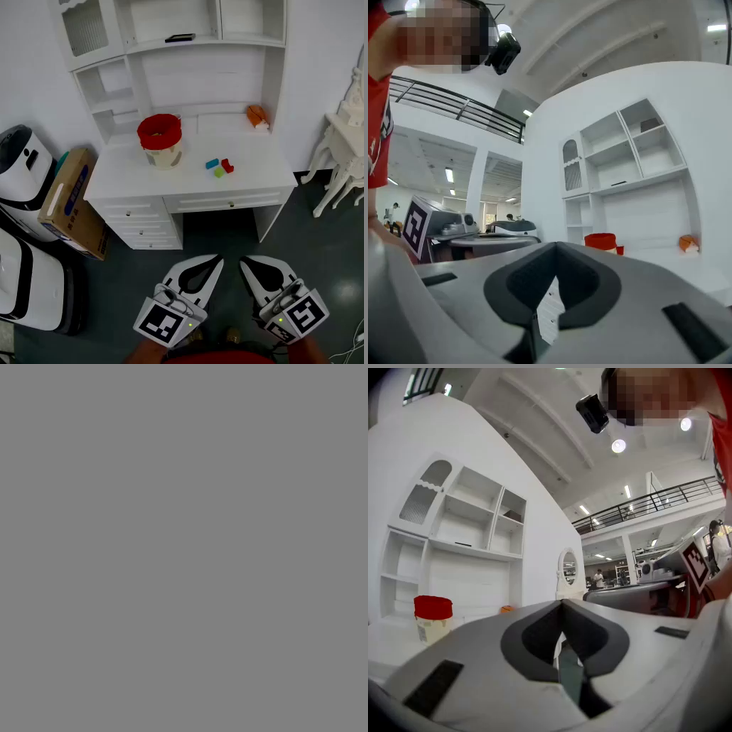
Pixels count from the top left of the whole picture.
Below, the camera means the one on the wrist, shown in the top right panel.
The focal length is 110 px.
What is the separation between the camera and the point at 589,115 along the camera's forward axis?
1.261m

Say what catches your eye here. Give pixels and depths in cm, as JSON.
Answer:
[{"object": "container", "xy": [601, 240], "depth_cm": 51.3}]

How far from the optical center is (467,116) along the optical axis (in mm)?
2049

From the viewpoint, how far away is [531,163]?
6.801 feet

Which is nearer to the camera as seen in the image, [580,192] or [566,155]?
[580,192]

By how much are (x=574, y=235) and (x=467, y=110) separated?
3.145m

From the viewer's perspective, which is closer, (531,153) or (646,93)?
(646,93)

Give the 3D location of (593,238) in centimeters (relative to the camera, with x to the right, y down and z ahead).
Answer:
(22.8, 30.0, 53.8)

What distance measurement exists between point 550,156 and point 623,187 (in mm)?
1193

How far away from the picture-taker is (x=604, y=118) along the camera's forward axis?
2.780 ft

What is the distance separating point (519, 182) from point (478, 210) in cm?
213.3

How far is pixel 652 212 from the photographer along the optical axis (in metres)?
0.630

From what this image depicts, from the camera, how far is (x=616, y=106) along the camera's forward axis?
98.6cm

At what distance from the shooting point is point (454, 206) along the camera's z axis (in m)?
4.306

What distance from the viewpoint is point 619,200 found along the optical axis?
0.839 meters

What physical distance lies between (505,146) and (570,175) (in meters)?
1.763

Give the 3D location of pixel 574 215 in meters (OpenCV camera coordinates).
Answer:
(0.231, 0.312, 1.026)

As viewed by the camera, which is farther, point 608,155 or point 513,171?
point 513,171
